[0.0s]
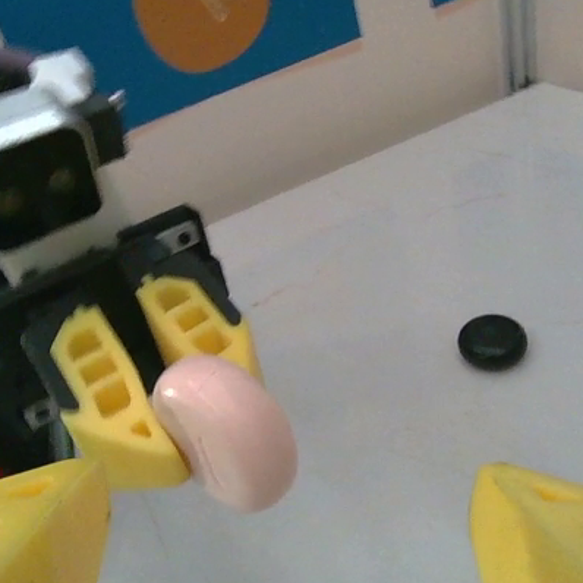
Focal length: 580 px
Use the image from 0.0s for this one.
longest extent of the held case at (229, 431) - 1.8 inches
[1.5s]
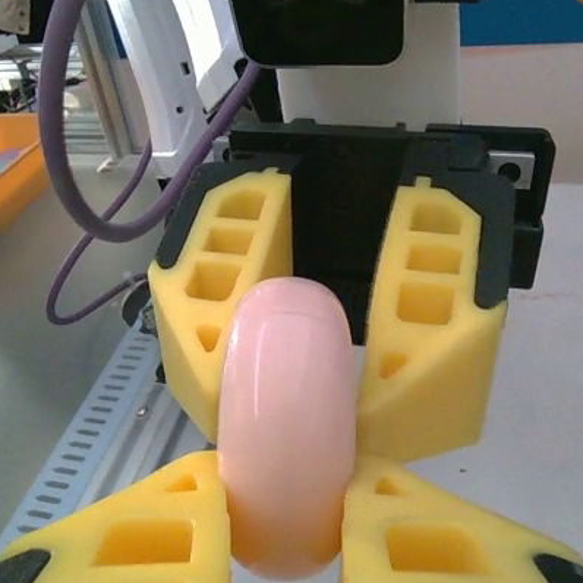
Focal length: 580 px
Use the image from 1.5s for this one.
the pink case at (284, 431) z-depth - 2.9 inches
